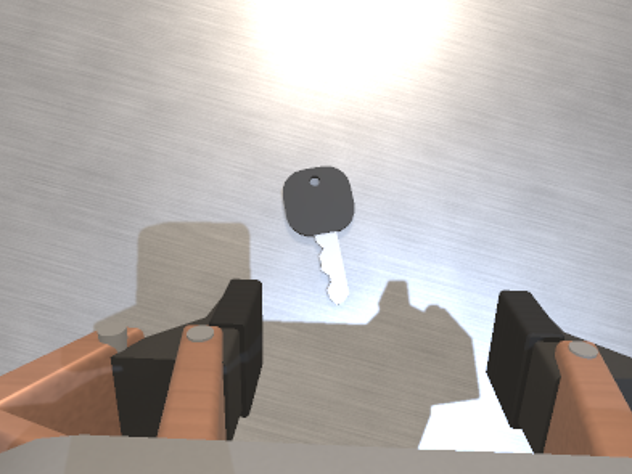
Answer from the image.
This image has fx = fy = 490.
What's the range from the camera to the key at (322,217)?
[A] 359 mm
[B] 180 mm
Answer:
B
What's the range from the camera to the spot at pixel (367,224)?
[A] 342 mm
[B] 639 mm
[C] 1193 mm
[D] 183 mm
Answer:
D
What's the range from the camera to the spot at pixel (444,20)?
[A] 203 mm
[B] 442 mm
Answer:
A
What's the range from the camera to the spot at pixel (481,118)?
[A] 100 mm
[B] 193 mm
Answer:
B
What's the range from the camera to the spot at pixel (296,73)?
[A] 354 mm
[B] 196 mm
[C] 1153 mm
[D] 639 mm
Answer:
B
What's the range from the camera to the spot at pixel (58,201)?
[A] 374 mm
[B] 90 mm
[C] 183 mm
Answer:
C
